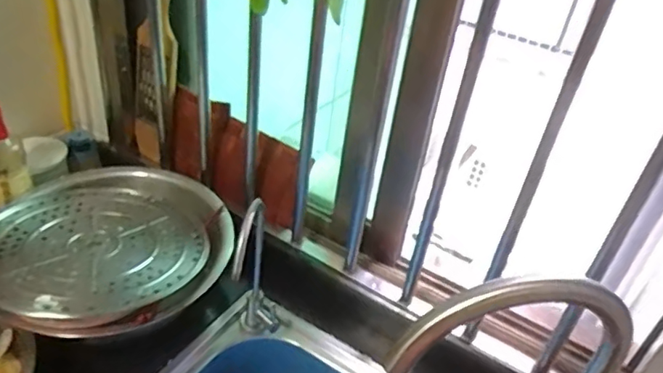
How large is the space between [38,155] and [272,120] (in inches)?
15.80

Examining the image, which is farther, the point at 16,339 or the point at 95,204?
the point at 95,204

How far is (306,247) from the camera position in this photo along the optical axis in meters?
0.893

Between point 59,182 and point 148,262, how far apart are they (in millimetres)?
254

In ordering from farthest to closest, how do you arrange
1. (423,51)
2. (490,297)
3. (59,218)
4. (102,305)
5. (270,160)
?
(270,160) → (59,218) → (423,51) → (102,305) → (490,297)

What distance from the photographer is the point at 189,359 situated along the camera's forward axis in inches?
29.82

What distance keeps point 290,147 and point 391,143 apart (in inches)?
7.02

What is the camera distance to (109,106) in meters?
1.009

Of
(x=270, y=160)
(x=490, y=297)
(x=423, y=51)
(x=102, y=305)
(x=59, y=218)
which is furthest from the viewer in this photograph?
(x=270, y=160)

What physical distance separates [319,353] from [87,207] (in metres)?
0.419

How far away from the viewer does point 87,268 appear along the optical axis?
2.361 ft

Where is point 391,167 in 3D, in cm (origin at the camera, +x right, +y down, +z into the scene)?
(9.0, -2.9, 83.4)

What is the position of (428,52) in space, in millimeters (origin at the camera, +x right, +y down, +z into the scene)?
(127, -177, 727)

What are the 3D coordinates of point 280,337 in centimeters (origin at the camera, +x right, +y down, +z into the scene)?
(-7.4, 21.7, 79.3)

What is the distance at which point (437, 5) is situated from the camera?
68.5 centimetres

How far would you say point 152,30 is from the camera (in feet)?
2.910

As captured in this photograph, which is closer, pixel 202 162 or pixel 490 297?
pixel 490 297

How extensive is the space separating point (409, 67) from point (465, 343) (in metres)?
0.387

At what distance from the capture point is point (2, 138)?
0.790m

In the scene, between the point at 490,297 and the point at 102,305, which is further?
the point at 102,305

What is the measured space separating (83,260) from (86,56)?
0.429 meters

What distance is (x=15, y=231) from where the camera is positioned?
751mm

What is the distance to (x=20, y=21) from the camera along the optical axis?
95.4 centimetres
